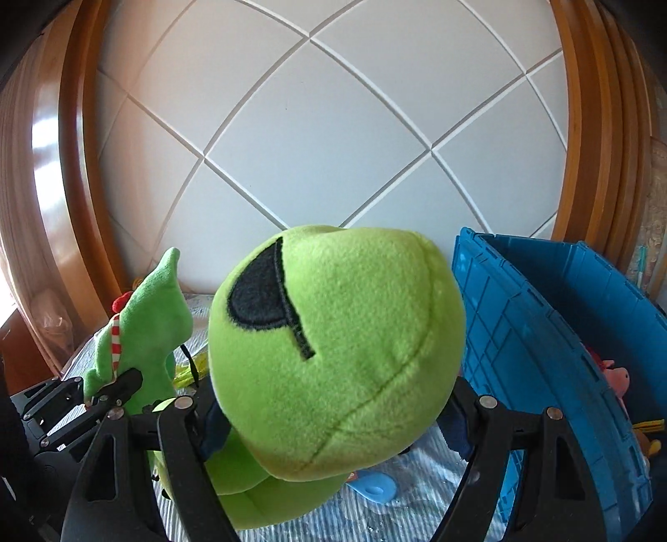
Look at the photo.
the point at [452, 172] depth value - 22.2 in
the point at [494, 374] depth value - 11.6 in
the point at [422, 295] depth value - 2.7 in
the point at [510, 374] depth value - 10.0 in
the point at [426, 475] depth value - 12.5 in
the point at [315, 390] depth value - 2.6 in
